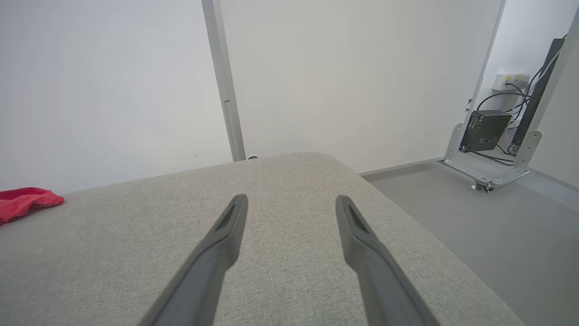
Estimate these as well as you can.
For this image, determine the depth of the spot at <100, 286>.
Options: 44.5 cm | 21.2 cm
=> 21.2 cm
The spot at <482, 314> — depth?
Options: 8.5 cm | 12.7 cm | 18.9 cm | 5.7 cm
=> 18.9 cm
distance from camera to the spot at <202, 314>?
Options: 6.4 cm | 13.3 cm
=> 6.4 cm
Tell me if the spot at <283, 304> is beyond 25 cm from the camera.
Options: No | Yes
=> No
